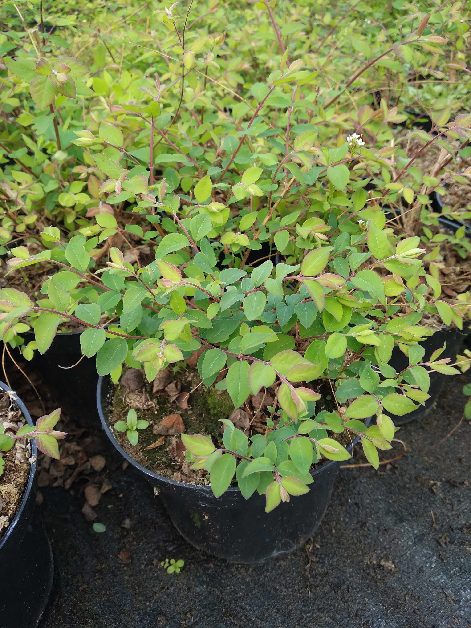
**What would you say the width of the black plastic pot seen at (232, 511) is?**
8.6 in

**Sanity check: how long is the green leaf seen at (222, 473) really?**
1.2 in

